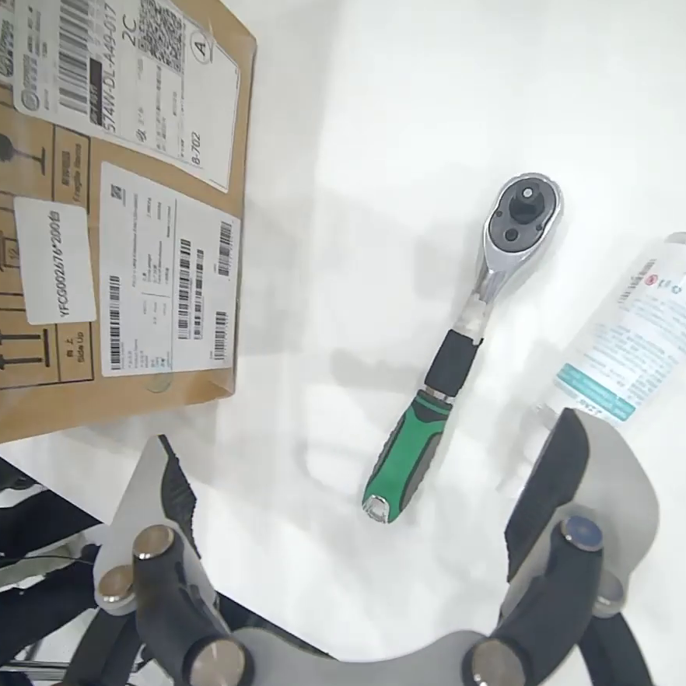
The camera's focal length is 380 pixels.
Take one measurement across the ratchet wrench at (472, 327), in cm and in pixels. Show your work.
Real size ≈ 20.5 cm
Opposite edges: (384, 522), (543, 175)
Size in pixels = √((543 - 384)² + (522 - 175)²) = 382 px
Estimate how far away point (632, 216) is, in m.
0.18
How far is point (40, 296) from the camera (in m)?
0.15
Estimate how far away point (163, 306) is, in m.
0.21
